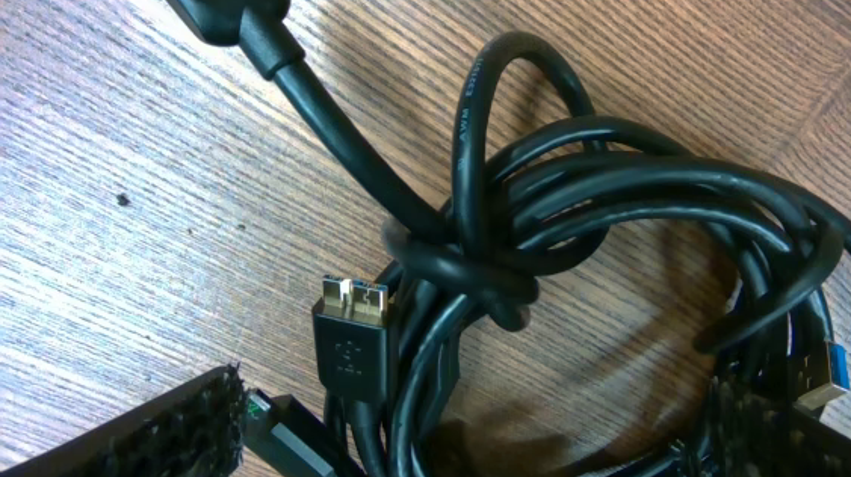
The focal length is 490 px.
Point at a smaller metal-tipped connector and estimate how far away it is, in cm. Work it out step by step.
Location: (821, 376)
Opposite edges: (814, 350), (826, 401)
Size in pixels = √((826 - 814)² + (401 - 350)²) = 52 px
Physical size ≈ 1.2 cm
Distance from the camera = focal length · physical size / size in pixels = 490 · 1.2 / 52 = 11.3 cm
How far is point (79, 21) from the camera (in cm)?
11.5
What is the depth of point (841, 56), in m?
0.131
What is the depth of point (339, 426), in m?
0.117
